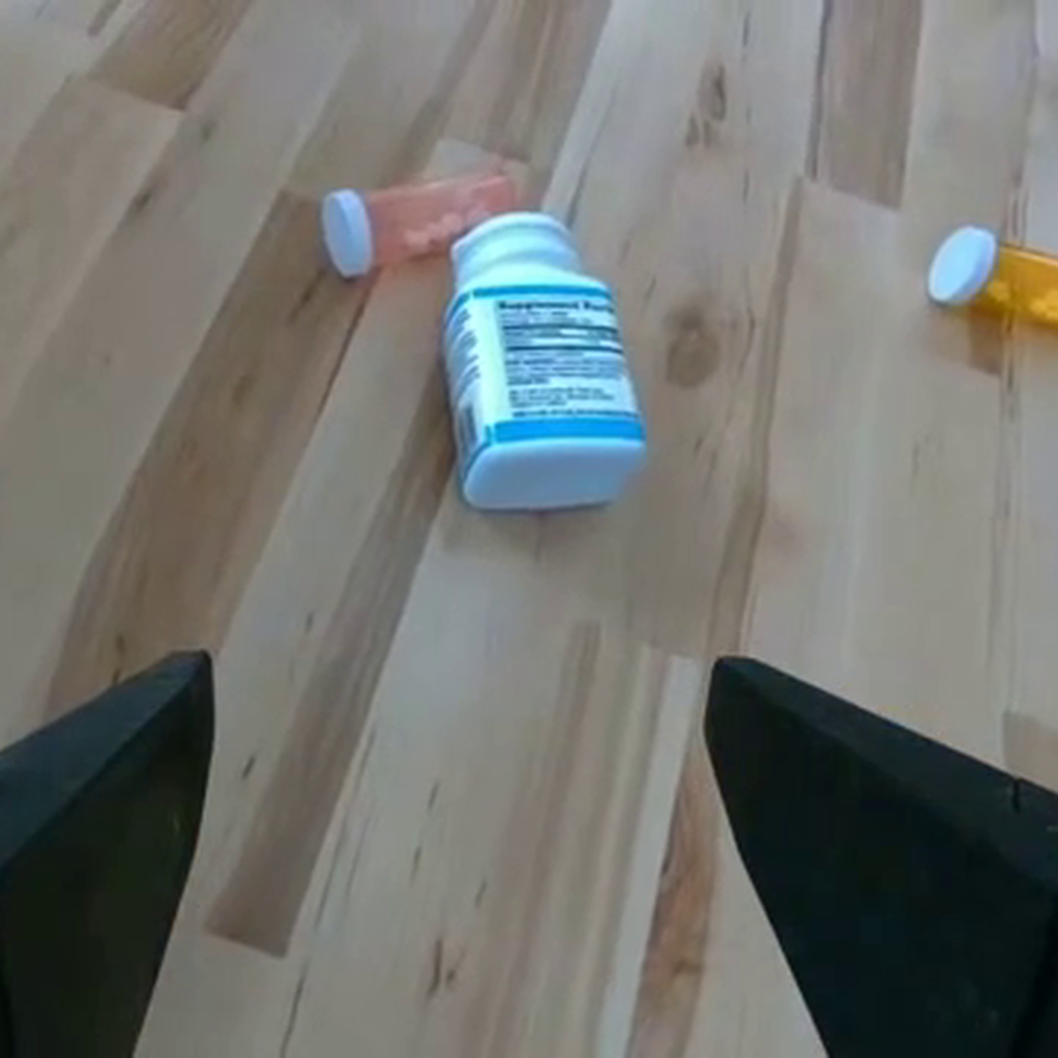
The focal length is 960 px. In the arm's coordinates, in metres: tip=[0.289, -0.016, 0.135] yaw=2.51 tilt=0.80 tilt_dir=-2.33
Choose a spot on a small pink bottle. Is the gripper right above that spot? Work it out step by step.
Small pink bottle: at (418, 218)
Where the gripper would land: (361, 862)
Error right in the picture ≈ 0.016 m
Error up in the picture ≈ 0.206 m
Picture right, in the arm's axes = (cos(yaw), sin(yaw)) = (cos(2.51), sin(2.51)) = (-0.807, 0.590)
Picture up, in the arm's axes = (-sin(yaw), cos(yaw)) = (-0.590, -0.807)
Move = error right · picture right + error up · picture up = 0.016 · (-0.807, 0.590) + 0.206 · (-0.590, -0.807) = (-0.134, -0.157) m
New position = tip + move = (0.289, -0.016) + (-0.134, -0.157) = (0.155, -0.173) m
Length of the move = √((-0.134)² + (-0.157)²) = 0.206 m
Lined up (within 0.02 m)? 0.206 ≥ 0.02, so no
